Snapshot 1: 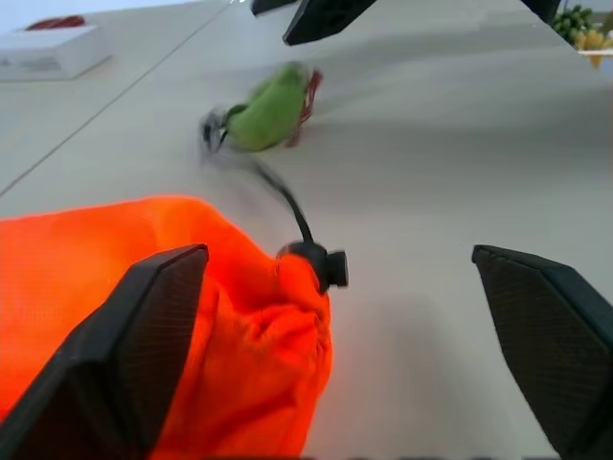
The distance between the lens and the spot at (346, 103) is 264 mm.
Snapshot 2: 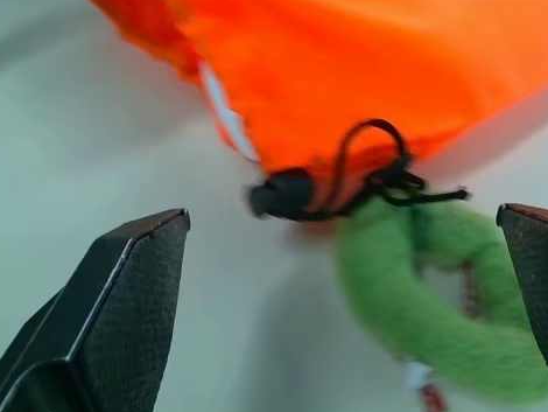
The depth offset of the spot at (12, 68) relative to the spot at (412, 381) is 58 mm.
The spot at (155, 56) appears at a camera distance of 174 mm.
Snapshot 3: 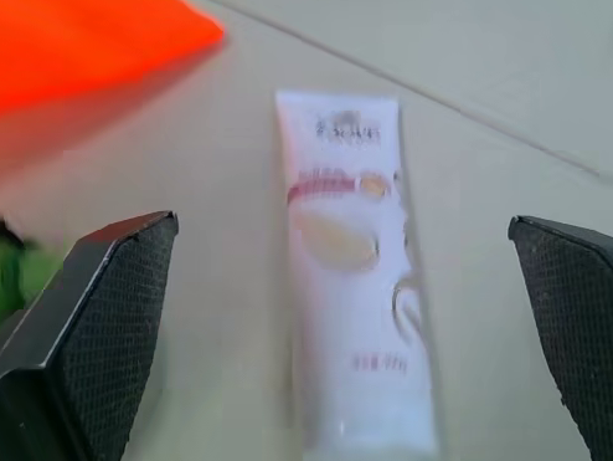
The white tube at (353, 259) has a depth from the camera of 182 mm.
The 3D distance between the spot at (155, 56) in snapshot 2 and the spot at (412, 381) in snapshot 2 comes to 143 mm.
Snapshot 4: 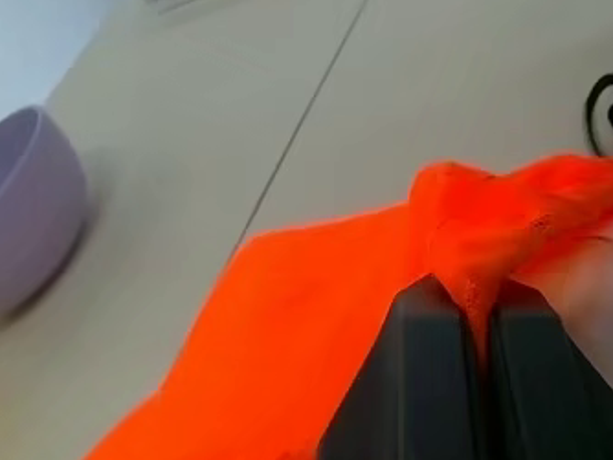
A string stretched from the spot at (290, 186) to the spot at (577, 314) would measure 227 mm.
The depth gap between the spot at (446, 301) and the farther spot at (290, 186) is 230 mm.
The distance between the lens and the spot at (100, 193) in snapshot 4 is 460 mm.
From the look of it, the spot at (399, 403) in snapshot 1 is 110 mm from the camera.
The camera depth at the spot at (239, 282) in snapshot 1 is 121 mm.
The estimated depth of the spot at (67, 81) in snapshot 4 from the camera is 673 mm.
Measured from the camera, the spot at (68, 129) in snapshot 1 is 301 mm away.
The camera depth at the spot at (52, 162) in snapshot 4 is 407 mm.
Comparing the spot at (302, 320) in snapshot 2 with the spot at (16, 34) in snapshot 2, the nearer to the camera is the spot at (302, 320) in snapshot 2.
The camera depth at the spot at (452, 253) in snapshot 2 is 145 mm.
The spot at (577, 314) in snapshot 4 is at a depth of 92 mm.
